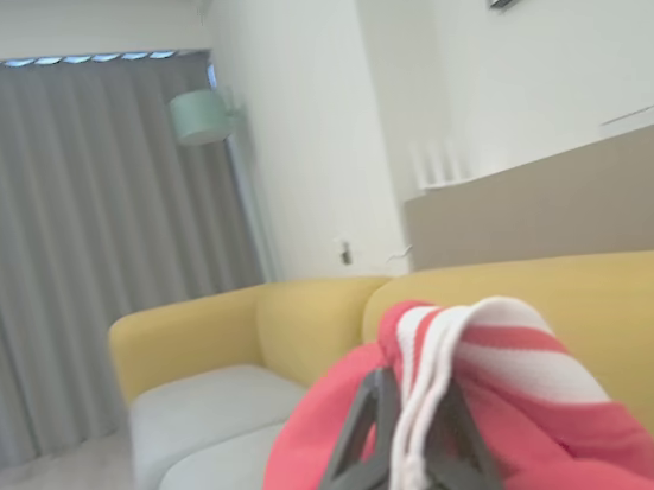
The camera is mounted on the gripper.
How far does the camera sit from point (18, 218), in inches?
135 in

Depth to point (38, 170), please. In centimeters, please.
352 cm

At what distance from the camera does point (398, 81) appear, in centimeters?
198 cm

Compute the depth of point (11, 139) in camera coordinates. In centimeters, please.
349 cm

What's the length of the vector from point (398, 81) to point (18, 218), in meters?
2.44 m

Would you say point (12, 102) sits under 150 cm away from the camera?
Nope

